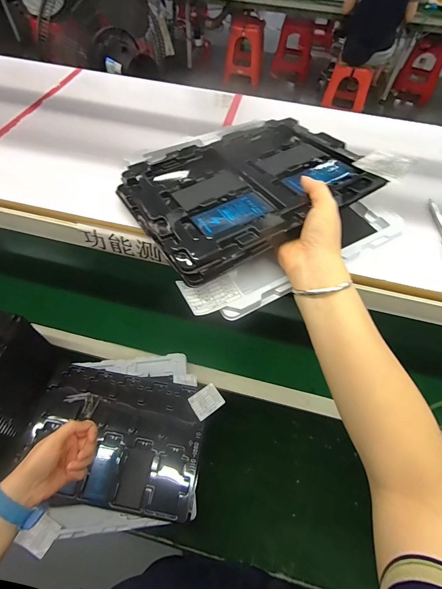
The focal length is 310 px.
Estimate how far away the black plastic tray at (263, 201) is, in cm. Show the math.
Edges: (147, 235), (337, 139)
Physical size: about 26.6 cm
Apparent size = sqrt((337 - 147)^2 + (235 - 139)^2) = 213 px
Depth = focal length * physical size / apparent size = 310 * 26.6 / 213 = 38.7 cm
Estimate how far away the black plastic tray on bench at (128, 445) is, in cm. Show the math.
Edges: (22, 437), (199, 457)
Physical size: about 34.0 cm
Apparent size = sqrt((199 - 22)^2 + (457 - 437)^2) = 178 px
Depth = focal length * physical size / apparent size = 310 * 34.0 / 178 = 59.2 cm
